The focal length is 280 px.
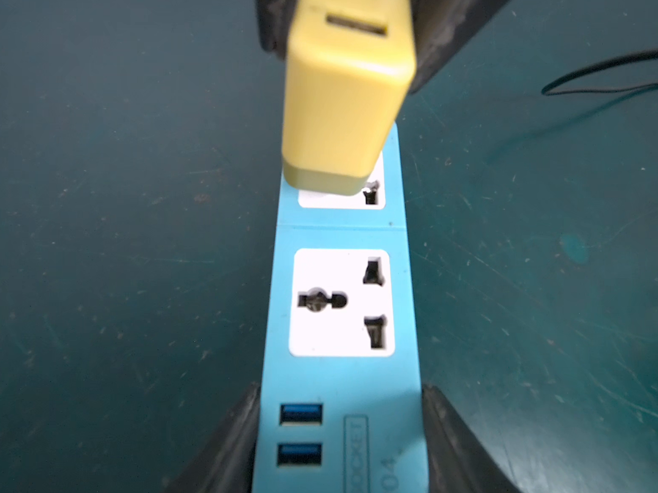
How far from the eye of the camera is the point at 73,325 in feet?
0.408

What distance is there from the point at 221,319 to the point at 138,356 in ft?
0.112

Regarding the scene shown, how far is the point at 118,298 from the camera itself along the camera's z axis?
0.128 meters

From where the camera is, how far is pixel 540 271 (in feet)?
0.400

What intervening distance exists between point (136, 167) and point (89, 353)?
8.6 cm

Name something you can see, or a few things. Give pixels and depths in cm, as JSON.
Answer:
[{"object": "strip", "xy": [338, 303], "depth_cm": 9.6}]

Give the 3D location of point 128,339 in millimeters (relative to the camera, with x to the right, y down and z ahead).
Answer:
(-82, 36, 122)

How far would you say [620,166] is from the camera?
0.143m

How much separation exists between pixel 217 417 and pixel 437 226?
11.7cm

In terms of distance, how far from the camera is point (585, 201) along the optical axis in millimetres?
135

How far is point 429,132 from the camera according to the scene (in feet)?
0.497

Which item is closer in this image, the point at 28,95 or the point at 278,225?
the point at 278,225

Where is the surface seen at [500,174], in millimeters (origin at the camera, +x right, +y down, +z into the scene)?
(88, -35, 141)

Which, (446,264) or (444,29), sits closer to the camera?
(444,29)

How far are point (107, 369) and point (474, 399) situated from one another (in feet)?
0.469

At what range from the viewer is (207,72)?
0.177 metres

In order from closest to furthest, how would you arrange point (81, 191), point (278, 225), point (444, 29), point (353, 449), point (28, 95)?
point (444, 29), point (353, 449), point (278, 225), point (81, 191), point (28, 95)

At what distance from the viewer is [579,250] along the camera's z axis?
0.126m
